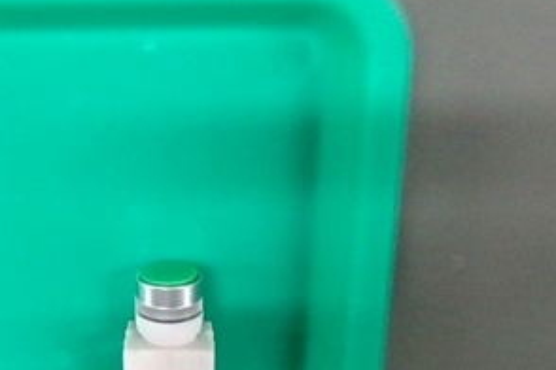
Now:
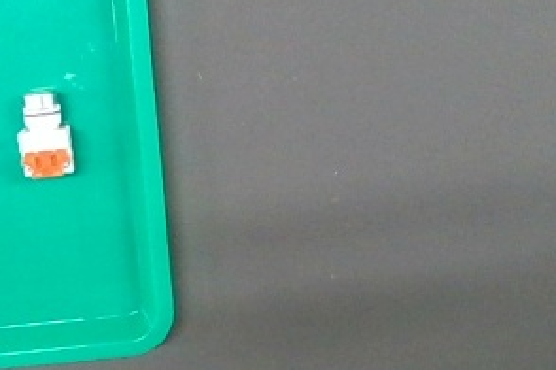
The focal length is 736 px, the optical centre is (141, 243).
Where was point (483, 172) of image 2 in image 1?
out of view
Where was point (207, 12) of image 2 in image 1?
[494, 154]
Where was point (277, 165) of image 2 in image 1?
out of view
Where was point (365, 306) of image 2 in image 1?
out of view
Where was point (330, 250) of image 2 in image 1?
out of view
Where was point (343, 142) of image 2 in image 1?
out of view
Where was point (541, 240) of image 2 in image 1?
out of view
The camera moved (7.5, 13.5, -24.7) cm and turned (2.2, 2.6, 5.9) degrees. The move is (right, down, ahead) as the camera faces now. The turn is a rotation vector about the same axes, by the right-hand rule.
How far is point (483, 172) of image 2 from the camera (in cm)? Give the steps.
In image 1: out of view, so can't triangulate
Depth ≈ 58.3 cm
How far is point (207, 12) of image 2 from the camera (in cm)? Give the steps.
In image 1: (494, 154)
Lens distortion: small
Without the rotation = (494, 154) rotated by (-2.2, -2.6, -5.9) degrees = (443, 151)
Parallax in x = 443 - 207 = 236 px
Pixels from centre = 443 - 141 = 302 px
Depth = (focal length × move right - pixels from centre × move ahead) / parallax = (736 × 7.5 - 302 × (-24.7)) / 236 = (5520 - (-7459.4)) / 236 = 12979.4 / 236 = 55.0 cm
